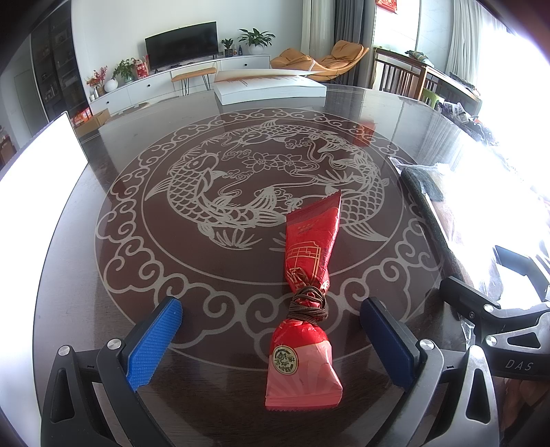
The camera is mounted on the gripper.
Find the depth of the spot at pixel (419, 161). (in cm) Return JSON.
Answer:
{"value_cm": 21.6}
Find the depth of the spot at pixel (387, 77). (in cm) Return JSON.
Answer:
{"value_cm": 146.4}
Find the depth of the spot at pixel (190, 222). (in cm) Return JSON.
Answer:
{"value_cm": 15.2}
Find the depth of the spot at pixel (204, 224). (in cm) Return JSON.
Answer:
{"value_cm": 15.1}
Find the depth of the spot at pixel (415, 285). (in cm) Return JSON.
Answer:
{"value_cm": 12.0}
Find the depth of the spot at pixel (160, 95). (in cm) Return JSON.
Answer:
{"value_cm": 192.2}
